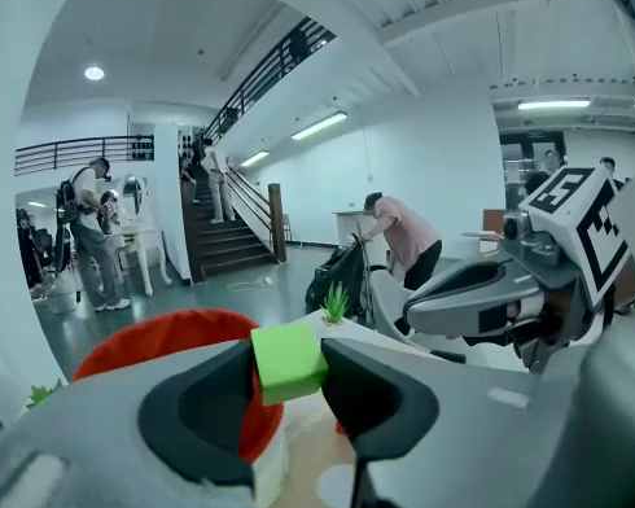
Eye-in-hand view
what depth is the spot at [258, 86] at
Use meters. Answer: approximately 2.91m
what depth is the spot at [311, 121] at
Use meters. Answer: approximately 3.33m
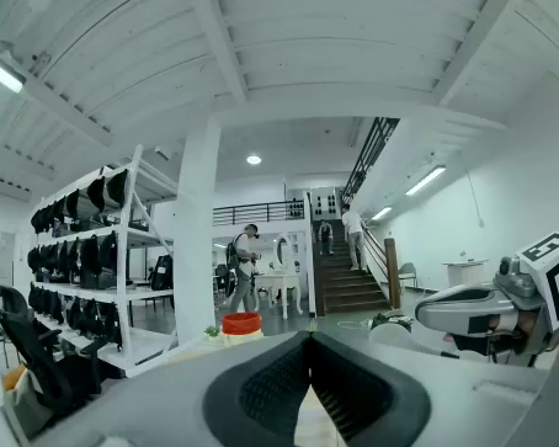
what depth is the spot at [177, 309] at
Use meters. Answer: approximately 1.28m
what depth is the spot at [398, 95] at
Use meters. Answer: approximately 1.45m
